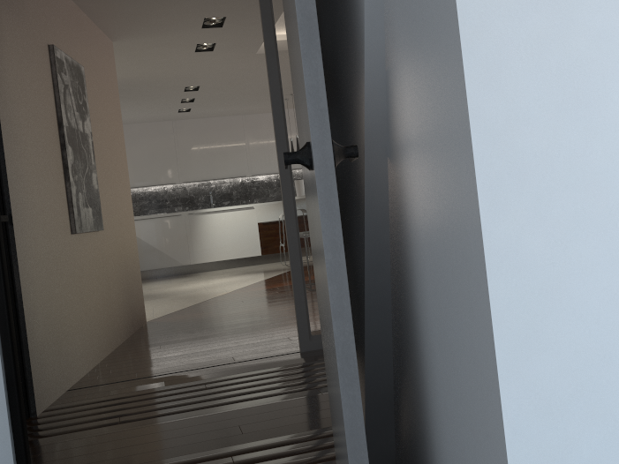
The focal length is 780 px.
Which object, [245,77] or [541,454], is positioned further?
[245,77]

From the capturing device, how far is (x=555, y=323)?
0.96 m

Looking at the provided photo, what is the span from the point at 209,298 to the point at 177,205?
16.5ft

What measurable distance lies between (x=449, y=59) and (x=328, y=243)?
60 cm

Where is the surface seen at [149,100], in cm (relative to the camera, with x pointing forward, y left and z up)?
(1045, 211, 175)

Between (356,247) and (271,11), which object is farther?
(271,11)

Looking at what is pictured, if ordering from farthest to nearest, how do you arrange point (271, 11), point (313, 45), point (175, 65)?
point (175, 65) > point (271, 11) > point (313, 45)

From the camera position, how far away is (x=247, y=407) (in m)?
3.52

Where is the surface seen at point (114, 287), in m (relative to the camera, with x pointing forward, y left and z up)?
(5.91, 1.44, -0.41)

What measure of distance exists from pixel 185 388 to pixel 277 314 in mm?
2441

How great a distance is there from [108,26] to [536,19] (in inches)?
236

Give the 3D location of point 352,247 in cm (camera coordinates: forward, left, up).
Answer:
(213, -12, -4)

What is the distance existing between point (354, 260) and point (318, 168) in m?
0.63

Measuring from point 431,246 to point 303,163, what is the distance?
387 mm

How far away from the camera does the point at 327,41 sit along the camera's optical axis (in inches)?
84.4

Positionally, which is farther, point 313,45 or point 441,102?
point 313,45

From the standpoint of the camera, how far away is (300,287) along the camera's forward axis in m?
4.66

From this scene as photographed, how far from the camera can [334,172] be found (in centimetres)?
153

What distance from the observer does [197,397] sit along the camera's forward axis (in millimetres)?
3843

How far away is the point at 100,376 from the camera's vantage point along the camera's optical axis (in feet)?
15.5

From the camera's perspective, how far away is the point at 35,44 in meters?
4.58

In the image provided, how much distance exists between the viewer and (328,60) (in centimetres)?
217

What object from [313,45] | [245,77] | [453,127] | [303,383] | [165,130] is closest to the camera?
[453,127]
